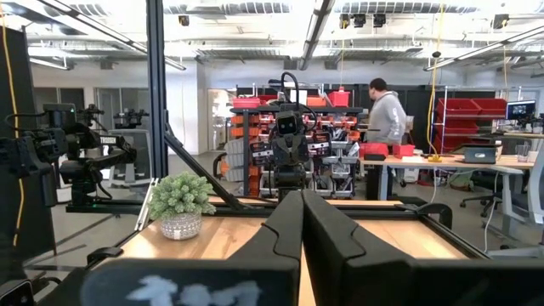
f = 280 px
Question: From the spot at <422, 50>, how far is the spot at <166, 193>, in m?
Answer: 5.235 meters

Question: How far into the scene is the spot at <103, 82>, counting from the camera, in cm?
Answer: Looks like 491.7 centimeters.

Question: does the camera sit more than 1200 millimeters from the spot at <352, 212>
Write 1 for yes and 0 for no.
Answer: 0

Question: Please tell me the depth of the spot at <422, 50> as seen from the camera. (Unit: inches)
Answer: About 182.3 inches.

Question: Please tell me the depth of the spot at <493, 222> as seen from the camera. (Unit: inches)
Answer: 108.6 inches from the camera.

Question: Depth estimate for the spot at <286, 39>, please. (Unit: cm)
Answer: Depth: 469.2 centimeters.

